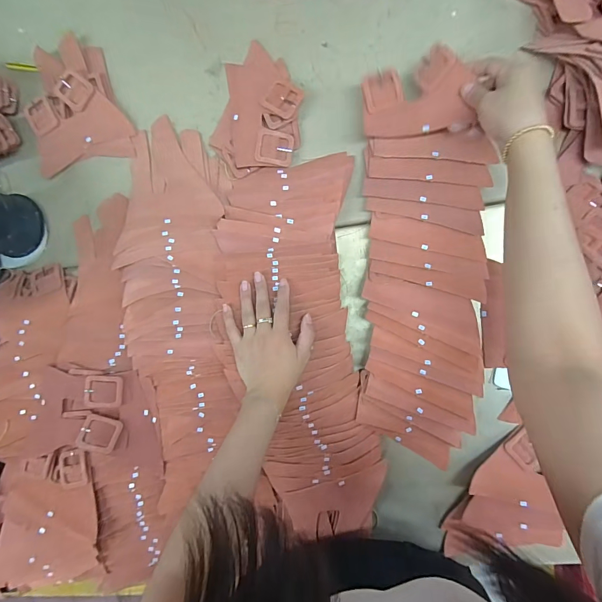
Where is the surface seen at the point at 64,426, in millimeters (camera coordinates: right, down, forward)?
(-353, 188, 534)

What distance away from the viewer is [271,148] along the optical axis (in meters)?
0.500

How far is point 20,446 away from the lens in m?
0.561

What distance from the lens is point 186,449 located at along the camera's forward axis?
0.528 m

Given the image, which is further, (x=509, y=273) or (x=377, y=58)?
(x=377, y=58)

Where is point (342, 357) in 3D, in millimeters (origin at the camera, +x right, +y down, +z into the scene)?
(57, 78, 496)

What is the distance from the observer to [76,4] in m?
0.540

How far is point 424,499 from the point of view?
0.539 meters

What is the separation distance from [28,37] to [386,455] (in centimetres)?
83.7

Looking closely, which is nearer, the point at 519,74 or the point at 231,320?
the point at 519,74

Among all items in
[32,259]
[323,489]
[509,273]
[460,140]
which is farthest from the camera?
[32,259]

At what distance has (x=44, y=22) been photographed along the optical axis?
1.783 ft

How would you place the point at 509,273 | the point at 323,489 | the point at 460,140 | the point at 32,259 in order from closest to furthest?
the point at 509,273, the point at 460,140, the point at 323,489, the point at 32,259

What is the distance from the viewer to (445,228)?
475 millimetres

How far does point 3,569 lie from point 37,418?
0.715ft

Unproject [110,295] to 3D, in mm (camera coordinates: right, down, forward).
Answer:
(-282, -8, 528)

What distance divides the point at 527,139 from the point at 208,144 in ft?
1.347

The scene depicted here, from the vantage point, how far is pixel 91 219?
22.38 inches

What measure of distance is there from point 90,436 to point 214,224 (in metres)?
0.352

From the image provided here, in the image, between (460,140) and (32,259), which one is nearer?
(460,140)

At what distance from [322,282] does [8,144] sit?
1.720 feet

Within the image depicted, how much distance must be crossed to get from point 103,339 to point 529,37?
2.383 ft

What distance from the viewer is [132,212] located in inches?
21.00
